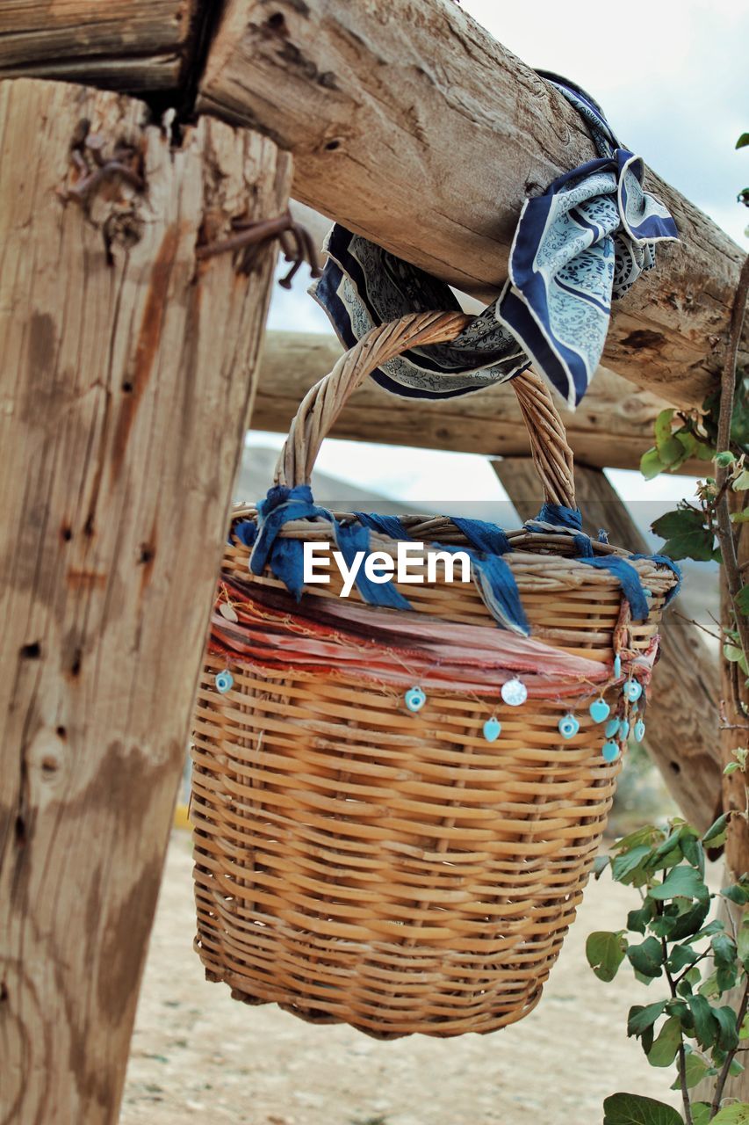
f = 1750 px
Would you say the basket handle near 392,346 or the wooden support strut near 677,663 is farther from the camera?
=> It's the wooden support strut.
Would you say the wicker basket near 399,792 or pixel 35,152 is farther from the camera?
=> It's the wicker basket near 399,792.
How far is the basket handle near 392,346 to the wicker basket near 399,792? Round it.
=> Estimated: 28 centimetres.
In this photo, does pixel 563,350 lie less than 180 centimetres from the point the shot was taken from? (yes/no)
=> Yes.
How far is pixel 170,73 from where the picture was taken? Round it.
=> Somewhere near 94 centimetres.
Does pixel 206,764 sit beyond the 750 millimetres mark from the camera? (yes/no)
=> Yes.
